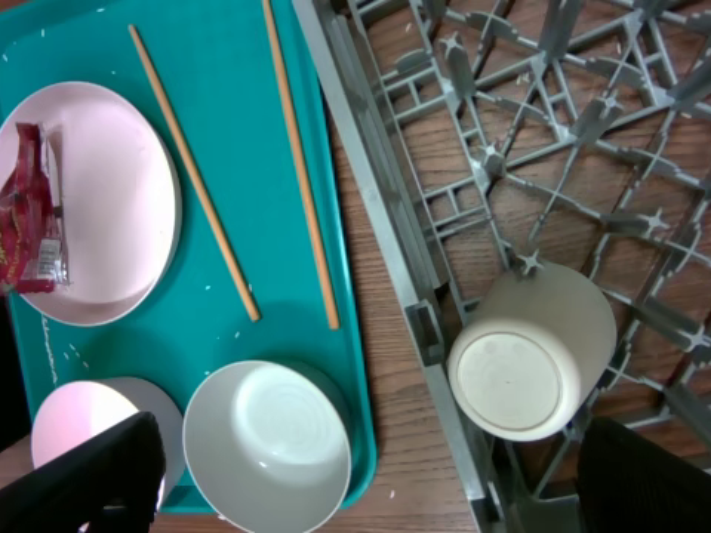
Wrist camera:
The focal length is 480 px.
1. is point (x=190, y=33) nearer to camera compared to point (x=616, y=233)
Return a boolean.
false
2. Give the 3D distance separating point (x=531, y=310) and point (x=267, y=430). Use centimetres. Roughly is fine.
23
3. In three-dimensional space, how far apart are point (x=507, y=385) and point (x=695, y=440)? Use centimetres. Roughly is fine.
16
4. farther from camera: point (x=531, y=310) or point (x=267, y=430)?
point (x=267, y=430)
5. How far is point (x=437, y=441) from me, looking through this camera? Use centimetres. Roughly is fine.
33
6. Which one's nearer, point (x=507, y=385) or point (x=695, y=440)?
point (x=507, y=385)
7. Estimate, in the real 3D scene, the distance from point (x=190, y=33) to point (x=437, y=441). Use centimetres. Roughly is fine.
34
